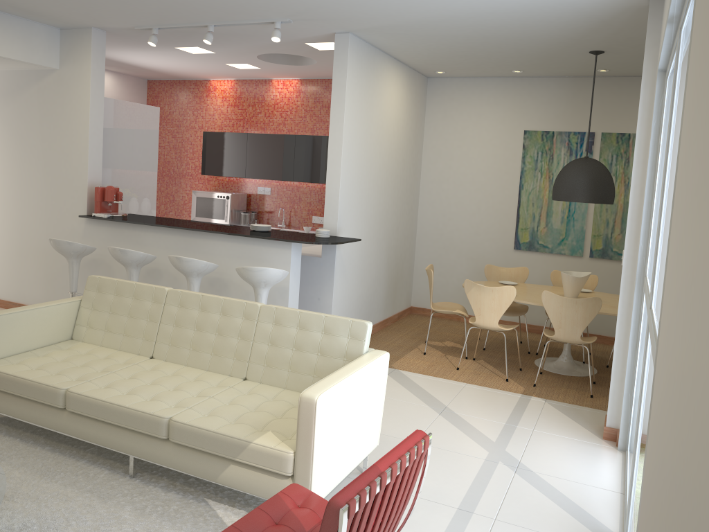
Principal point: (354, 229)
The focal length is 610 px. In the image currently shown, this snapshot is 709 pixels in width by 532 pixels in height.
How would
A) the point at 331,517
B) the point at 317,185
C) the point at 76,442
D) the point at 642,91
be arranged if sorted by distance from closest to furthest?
1. the point at 331,517
2. the point at 76,442
3. the point at 642,91
4. the point at 317,185

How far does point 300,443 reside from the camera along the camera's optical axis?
118 inches

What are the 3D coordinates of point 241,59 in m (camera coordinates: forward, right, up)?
(7.78, -1.43, 2.16)

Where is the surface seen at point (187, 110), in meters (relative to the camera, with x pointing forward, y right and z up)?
(9.84, -2.68, 1.91)

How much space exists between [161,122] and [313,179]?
318cm

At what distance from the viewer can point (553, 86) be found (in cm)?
752

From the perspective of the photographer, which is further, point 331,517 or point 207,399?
point 207,399

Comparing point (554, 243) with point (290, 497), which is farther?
point (554, 243)

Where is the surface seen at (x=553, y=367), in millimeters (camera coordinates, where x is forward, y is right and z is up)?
(6267, 2035, -1407)

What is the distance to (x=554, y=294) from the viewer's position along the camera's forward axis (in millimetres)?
5493

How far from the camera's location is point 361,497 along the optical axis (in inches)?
76.2

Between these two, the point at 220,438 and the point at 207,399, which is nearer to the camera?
the point at 220,438

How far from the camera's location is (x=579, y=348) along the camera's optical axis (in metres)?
7.16

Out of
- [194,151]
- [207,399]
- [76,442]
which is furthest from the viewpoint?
[194,151]

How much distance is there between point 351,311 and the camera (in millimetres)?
6575

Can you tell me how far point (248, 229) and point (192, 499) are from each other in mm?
3205

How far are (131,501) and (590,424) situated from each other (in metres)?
3.40

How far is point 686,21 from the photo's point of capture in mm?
2599

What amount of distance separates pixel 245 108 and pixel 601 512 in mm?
7504

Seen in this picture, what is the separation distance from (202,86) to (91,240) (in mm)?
3933

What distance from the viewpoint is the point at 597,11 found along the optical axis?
4.72m

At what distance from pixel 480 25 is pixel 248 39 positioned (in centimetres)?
257

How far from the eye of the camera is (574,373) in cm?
614
